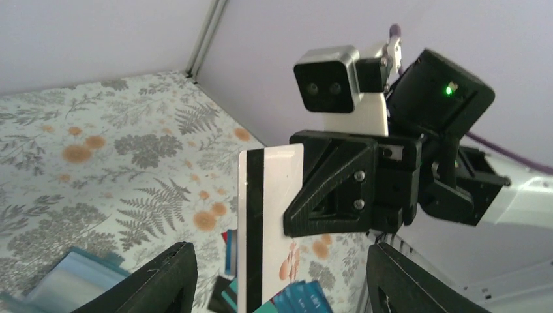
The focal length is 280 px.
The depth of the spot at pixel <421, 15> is 55.6 centimetres.
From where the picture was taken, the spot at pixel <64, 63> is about 51.8 centimetres away.
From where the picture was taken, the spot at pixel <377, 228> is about 20.3 centimetres away.
